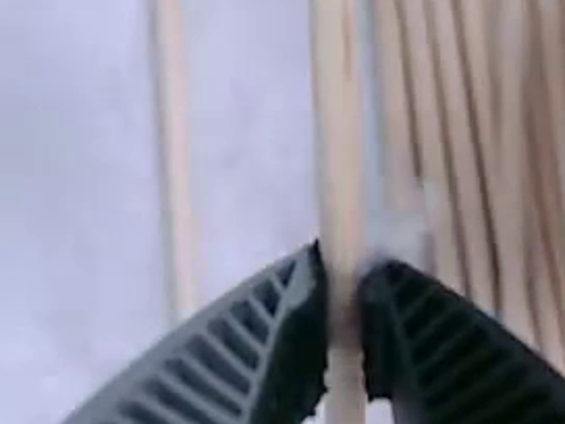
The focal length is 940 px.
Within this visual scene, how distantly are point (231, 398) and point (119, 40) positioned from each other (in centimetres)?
14.3

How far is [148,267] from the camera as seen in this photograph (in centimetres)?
23.6

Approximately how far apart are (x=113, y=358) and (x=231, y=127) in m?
0.064

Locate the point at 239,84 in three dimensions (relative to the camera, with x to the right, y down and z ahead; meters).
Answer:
(-0.010, -0.030, 0.225)

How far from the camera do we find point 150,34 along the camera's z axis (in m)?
0.227

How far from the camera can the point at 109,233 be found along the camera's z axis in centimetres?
23.6

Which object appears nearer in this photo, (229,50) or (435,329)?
(435,329)

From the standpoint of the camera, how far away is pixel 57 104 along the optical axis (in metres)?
0.234

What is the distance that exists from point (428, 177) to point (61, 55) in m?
0.093

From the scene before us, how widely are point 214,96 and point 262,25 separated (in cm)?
2.1

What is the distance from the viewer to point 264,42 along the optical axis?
0.222m

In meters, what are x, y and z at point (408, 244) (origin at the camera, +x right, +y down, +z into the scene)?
(0.030, 0.008, 0.222)

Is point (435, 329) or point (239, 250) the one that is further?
point (239, 250)

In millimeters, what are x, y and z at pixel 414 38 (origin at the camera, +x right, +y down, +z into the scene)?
(30, -40, 213)

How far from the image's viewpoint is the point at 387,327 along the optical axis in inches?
4.83

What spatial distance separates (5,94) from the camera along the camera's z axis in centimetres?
23.6

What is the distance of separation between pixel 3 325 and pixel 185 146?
6.4 centimetres

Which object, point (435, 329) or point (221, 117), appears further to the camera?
point (221, 117)

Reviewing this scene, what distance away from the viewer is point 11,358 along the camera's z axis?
24.5 cm

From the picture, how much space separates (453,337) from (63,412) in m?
0.153

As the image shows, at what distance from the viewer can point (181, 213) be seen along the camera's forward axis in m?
0.232
